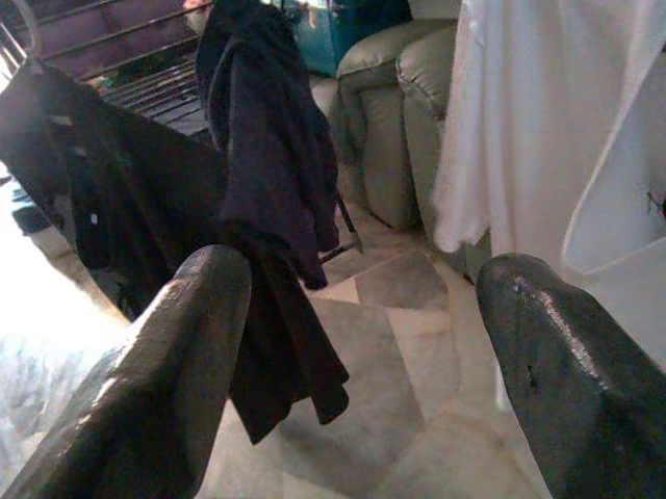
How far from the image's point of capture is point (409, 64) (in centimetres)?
82.7

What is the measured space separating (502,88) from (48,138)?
0.494 meters

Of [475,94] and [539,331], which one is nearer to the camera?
[539,331]

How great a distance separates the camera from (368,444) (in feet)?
2.823

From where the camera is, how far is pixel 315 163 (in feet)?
1.846

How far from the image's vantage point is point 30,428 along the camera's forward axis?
3.462ft

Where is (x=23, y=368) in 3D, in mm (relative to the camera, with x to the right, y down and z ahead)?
(-922, 352, 1225)

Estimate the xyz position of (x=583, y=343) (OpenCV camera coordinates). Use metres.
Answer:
(0.038, 0.014, 0.064)

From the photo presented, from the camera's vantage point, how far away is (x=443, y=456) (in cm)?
81.7

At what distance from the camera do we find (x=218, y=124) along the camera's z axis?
49.7cm

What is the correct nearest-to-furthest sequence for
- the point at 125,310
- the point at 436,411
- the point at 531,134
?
the point at 531,134 < the point at 125,310 < the point at 436,411

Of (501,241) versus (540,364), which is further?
(501,241)

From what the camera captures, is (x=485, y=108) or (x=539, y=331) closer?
(x=539, y=331)

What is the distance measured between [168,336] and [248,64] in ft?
1.533

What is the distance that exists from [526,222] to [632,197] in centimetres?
14.8

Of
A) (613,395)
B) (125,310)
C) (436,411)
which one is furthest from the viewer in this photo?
(436,411)

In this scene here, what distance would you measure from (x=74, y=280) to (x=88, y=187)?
1198 mm

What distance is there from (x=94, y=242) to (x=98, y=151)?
132 mm

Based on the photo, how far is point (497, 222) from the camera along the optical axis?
494 millimetres

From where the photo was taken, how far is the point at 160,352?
6.1cm

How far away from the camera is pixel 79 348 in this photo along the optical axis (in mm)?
1231

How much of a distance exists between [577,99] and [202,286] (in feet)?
1.286

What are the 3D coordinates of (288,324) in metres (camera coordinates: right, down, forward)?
(-0.066, 0.104, 0.576)
